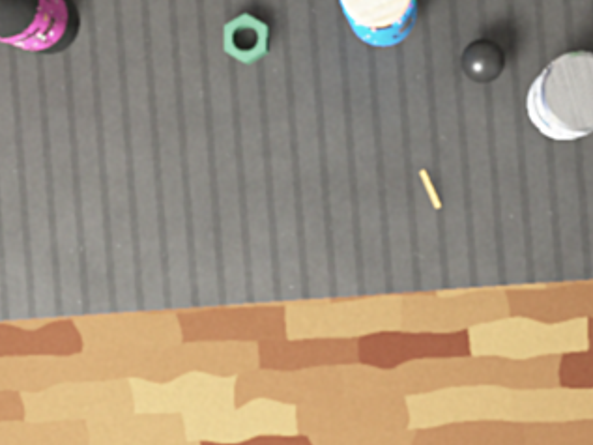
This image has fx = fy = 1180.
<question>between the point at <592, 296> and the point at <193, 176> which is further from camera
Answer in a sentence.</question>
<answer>The point at <592, 296> is more distant.</answer>
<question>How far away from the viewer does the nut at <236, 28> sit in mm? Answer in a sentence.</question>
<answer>I'd estimate 1078 millimeters.</answer>
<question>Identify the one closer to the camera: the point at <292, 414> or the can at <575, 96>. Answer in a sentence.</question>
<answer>The can at <575, 96> is closer.</answer>
